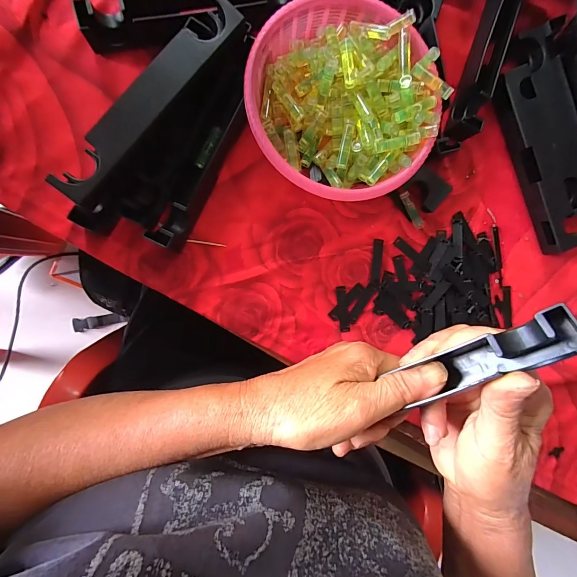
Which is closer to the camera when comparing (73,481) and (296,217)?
(73,481)

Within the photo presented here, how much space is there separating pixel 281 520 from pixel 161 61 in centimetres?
33.0

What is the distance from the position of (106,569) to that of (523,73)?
0.505m

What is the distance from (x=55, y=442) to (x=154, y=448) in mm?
63

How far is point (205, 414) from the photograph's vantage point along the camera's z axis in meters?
0.208

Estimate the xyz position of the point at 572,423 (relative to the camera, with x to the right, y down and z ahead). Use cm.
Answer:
(33.0, 15.7, 37.7)

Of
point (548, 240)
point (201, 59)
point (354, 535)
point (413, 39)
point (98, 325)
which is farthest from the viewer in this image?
point (98, 325)

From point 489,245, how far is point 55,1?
47.3 centimetres

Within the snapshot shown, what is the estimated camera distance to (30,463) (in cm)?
20.6

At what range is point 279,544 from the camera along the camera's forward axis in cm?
18.3

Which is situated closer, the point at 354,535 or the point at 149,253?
the point at 354,535

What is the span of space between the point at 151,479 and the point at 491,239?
381 mm

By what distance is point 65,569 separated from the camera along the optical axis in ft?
0.464

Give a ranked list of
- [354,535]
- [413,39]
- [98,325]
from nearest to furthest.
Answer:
[354,535] < [413,39] < [98,325]

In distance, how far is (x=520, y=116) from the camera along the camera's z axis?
33.4cm

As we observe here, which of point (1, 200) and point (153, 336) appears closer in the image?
point (1, 200)

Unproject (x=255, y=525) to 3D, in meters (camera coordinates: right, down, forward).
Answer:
(-0.018, 0.131, 0.182)

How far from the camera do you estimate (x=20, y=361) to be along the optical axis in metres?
0.884

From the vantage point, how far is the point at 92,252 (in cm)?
29.4

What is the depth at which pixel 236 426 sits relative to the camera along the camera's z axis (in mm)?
204

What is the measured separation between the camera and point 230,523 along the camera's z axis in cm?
18.0

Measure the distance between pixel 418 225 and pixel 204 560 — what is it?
0.319 metres

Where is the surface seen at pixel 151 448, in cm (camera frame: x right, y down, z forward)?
(-8.6, 10.2, 21.0)
